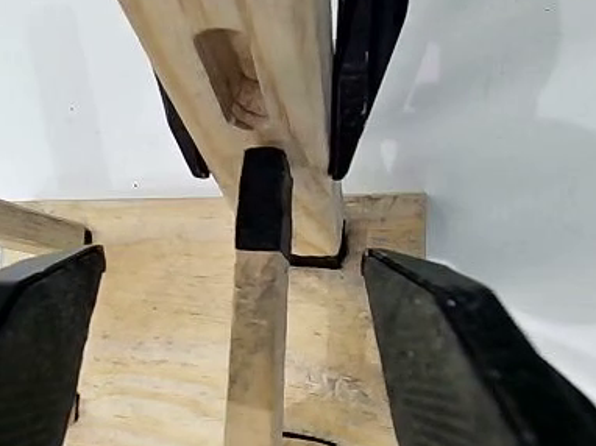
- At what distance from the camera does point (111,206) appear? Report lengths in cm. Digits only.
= 24.0
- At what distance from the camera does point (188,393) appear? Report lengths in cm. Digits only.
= 20.9
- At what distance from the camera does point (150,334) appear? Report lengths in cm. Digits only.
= 21.9
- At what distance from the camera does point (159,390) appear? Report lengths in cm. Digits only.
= 21.5
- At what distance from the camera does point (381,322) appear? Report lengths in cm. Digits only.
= 9.0
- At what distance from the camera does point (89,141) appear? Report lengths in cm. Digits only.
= 25.5
